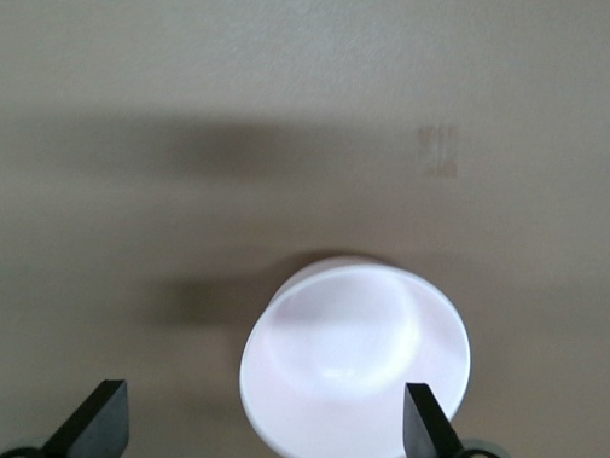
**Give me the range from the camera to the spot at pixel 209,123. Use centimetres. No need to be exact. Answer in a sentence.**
In this image, the depth of the spot at pixel 209,123 is roughly 24 centimetres.

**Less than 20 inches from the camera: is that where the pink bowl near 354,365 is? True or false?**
true

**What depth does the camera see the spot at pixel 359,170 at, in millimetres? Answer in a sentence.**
The z-distance from the camera to the spot at pixel 359,170 is 253 millimetres.

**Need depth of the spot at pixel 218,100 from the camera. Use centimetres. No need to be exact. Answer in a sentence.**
The spot at pixel 218,100 is at a depth of 24 centimetres.

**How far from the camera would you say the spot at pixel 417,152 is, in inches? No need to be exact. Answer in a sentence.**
The camera sees the spot at pixel 417,152 at a depth of 10 inches.

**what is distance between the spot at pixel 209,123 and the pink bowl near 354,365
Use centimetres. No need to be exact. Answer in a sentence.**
distance from the spot at pixel 209,123 to the pink bowl near 354,365 is roughly 16 centimetres

